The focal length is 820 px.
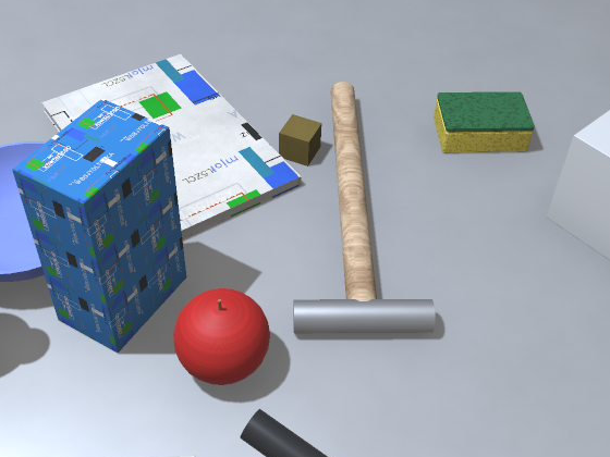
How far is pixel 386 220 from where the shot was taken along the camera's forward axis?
2.453 ft

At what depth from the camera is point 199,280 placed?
2.278 feet

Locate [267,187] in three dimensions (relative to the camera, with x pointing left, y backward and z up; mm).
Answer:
(34, -755, 37)

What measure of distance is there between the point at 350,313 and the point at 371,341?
0.105 ft

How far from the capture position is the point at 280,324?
66.5 centimetres

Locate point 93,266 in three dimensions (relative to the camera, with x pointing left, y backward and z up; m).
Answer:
(0.146, -0.569, -0.026)

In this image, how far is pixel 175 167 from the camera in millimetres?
770

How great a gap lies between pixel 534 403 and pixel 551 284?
0.121 meters

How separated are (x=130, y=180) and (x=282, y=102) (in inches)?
13.06

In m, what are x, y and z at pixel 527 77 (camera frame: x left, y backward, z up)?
(-0.246, -0.903, 0.167)

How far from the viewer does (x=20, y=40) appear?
0.924 meters

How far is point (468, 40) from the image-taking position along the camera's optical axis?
0.949m

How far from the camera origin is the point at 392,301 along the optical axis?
65.1 centimetres

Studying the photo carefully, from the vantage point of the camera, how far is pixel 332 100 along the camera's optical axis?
2.745 feet

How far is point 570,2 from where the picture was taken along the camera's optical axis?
101.2 cm
